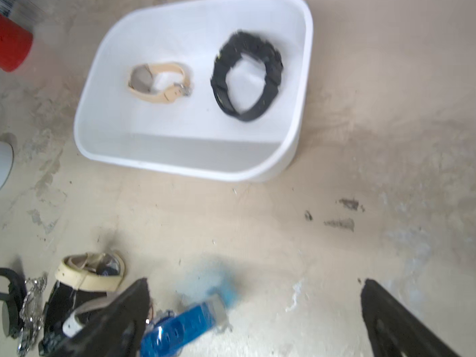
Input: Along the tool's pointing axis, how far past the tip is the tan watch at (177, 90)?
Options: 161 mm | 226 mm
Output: 226 mm
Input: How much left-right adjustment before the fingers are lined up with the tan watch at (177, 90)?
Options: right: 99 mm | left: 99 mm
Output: left: 99 mm
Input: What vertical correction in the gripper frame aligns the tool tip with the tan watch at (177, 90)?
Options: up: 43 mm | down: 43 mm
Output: up: 43 mm
